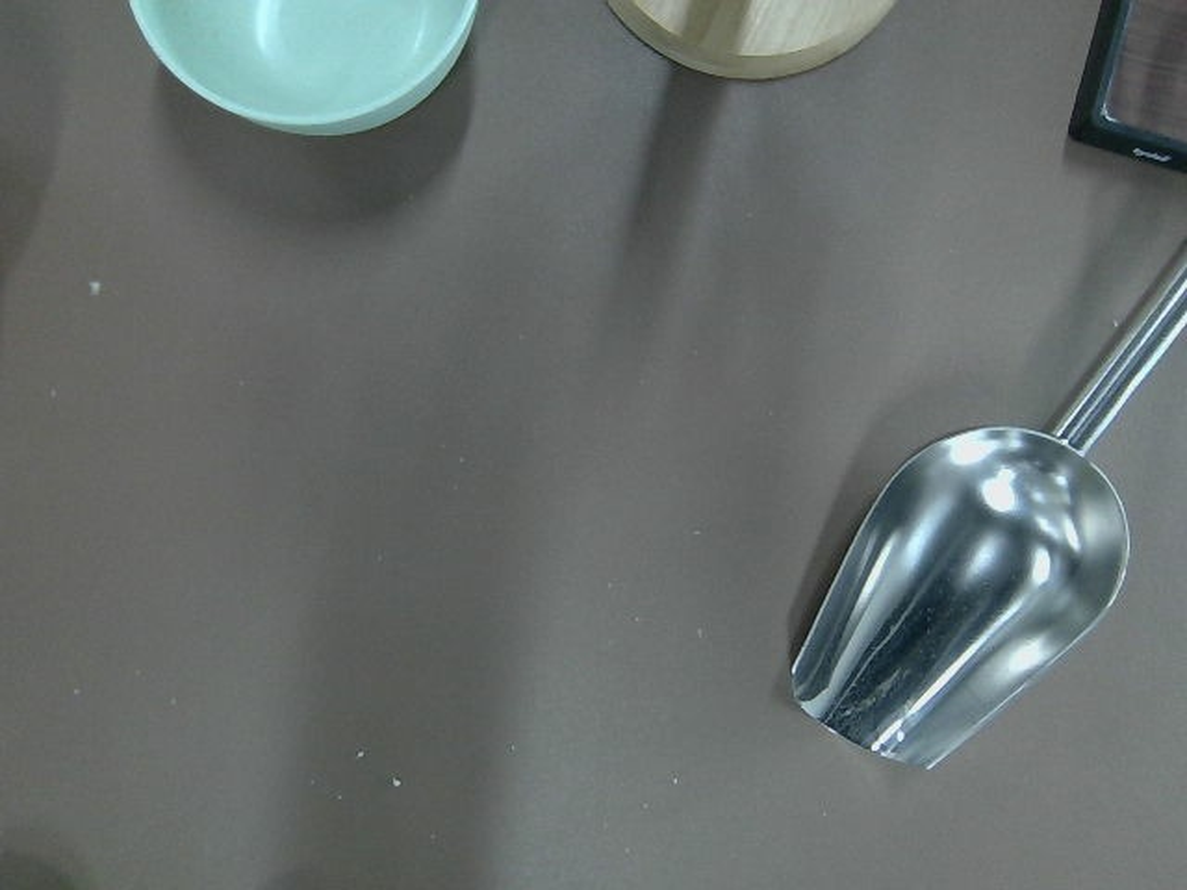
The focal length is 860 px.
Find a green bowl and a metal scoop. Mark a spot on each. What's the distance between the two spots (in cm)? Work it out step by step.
Green bowl: at (293, 65), depth ≈ 35.9 cm
Metal scoop: at (987, 557), depth ≈ 34.8 cm
Offset in the image plane ≈ 35.1 cm
Depth offset = 35.9 − 34.8 = 1.1 cm
Total distance = √(offset in the image plane² + depth offset²) = √(35.1² + 1.1²) = 35.1 cm
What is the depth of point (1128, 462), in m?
0.370
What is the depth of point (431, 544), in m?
0.365
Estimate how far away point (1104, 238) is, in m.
0.373
